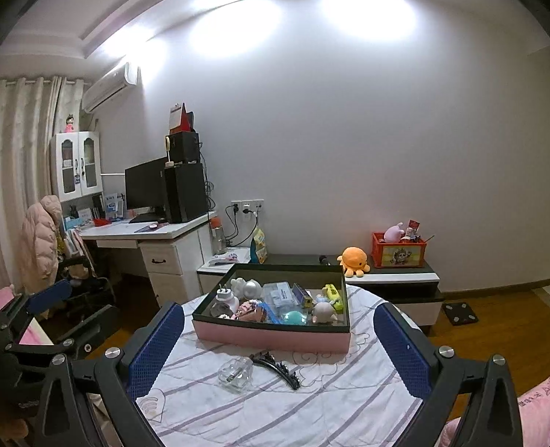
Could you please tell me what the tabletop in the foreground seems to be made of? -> It seems to be made of white marble, or a material with a marble-like pattern.
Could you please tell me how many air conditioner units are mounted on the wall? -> There is one air conditioner unit on the wall.
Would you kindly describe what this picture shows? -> A room with a pale wall is seen between two black gripper fingers, with an open bin of assorted items on a white, grey-veined table, and a desk with a monitor and a speaker behind it on the left.
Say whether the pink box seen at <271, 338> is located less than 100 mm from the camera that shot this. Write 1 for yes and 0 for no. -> 0
